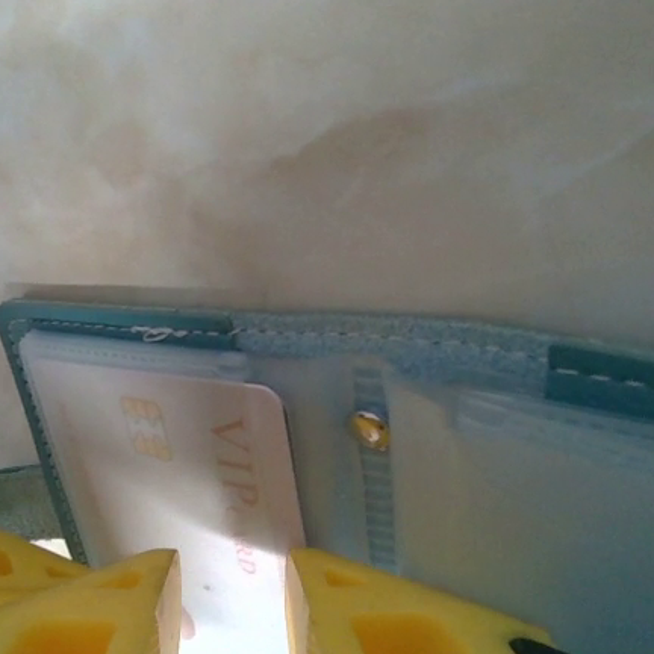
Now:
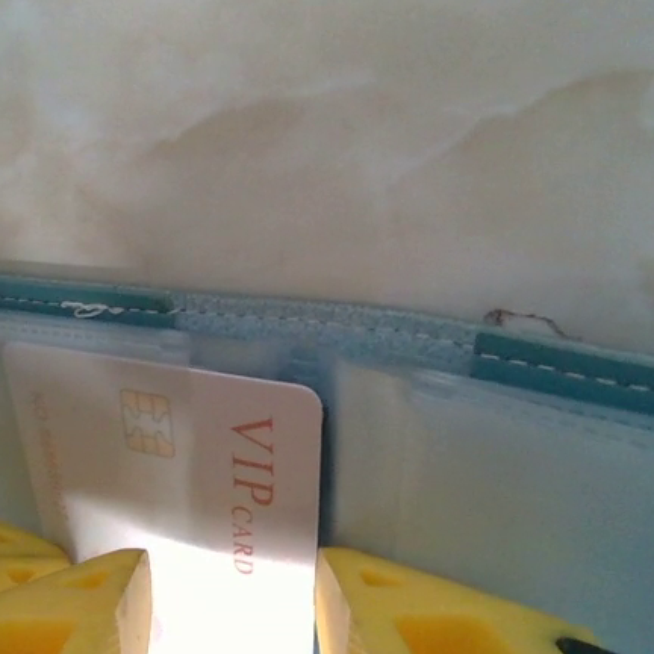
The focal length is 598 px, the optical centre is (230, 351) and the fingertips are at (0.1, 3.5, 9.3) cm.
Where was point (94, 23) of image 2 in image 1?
[208, 40]
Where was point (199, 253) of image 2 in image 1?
[317, 273]
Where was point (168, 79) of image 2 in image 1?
[286, 92]
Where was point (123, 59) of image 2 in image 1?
[237, 75]
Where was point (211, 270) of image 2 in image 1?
[330, 290]
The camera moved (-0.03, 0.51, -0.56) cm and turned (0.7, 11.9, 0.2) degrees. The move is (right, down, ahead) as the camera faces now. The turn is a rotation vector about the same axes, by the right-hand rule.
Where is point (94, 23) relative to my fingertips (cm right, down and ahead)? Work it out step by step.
Match in image 1: (208, 40)
Lens distortion: small, but there's too little parallax to triangulate reliably
Depth ≈ 7.9 cm
Right of the camera = (x - centre x) * depth / focal length = (94 - 230) * 7.9 / 598 = -1.8 cm
Down from the camera = (y - centre y) * depth / focal length = (23 - 351) * 7.9 / 598 = -4.3 cm
From the fingertips = (right, down, depth) - fingertips = (-1.8, -4.3, 7.9) - (0.1, 3.5, 9.3) = (-1.9, -7.8, -1.4) cm
Between the fingers? no
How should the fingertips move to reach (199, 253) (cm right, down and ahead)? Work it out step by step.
Match in image 1: (317, 273)
Lens distortion: small
Without the rotation = (317, 273) rotated by (-0.7, -11.9, -0.2) degrees = (192, 281)
Parallax in y = 281 - 253 = 28 px
Pixels from centre = 281 - 351 = -70 px
Depth = (focal length * move down - pixels from centre * move ahead) / parallax = (598 * 0.51 - (-70) * (-0.56)) / 28 = (304.98 - 39.2) / 28 = 265.78 / 28 = 9.5 cm
Right of the camera = (x - centre x) * depth / focal length = (199 - 230) * 9.5 / 598 = -0.5 cm
Down from the camera = (y - centre y) * depth / focal length = (253 - 351) * 9.5 / 598 = -1.6 cm
From the fingertips = (right, down, depth) - fingertips = (-0.5, -1.6, 9.5) - (0.1, 3.5, 9.3) = (-0.6, -5.1, 0.2) cm
Between the fingers? no
